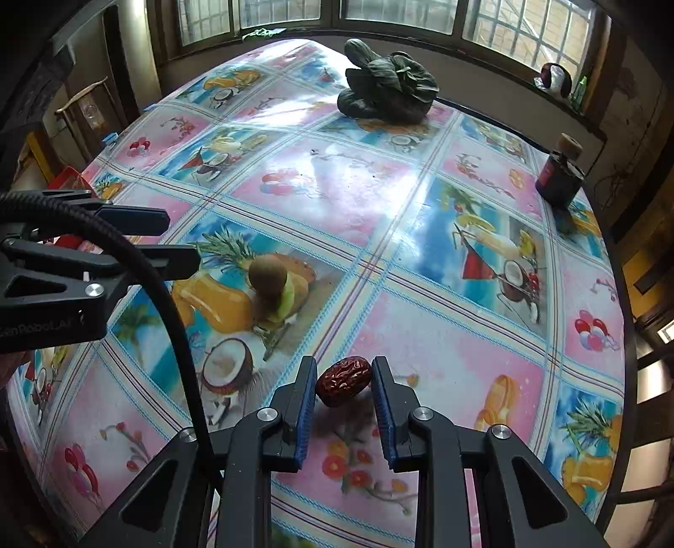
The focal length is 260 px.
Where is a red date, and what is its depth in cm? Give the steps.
Pixel: (349, 375)
Opposite edges: (320, 398), (368, 362)
Apparent size = sqrt((368 - 320)^2 + (398 - 362)^2) = 60 px
True size: about 2.7 cm
Depth = focal length * true size / apparent size = 260 * 2.7 / 60 = 11.7 cm
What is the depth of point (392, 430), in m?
0.071
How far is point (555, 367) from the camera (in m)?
0.132
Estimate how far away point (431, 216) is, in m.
0.192
